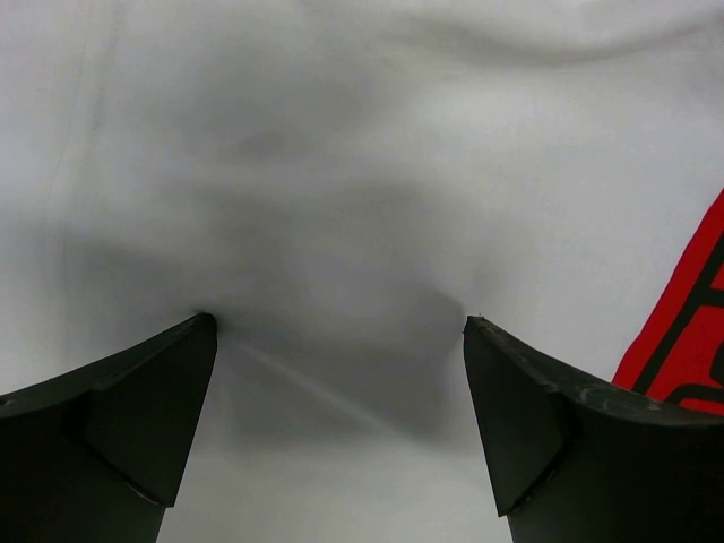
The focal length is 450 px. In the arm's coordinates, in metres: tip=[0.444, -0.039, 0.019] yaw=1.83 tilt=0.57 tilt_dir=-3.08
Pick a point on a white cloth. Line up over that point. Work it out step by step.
White cloth: at (337, 175)
Where the gripper would land: (336, 318)
Gap right in the image ~ 0.000 m
Gap up in the image ~ 0.049 m
Image right, in the arm's axes = (cos(yaw), sin(yaw)) = (cos(1.83), sin(1.83)) = (-0.256, 0.967)
Image up, in the arm's axes = (-sin(yaw), cos(yaw)) = (-0.967, -0.256)
Move = gap right * image right + gap up * image up = 0.000 * (-0.256, 0.967) + 0.049 * (-0.967, -0.256) = (-0.047, -0.013) m
New position = tip + move = (0.444, -0.039) + (-0.047, -0.013) = (0.397, -0.052) m
Length of the move = sqrt((-0.047)**2 + (-0.013)**2) = 0.049 m
Lined up before moving (within 0.02 m)? 0.049 >= 0.02, so no
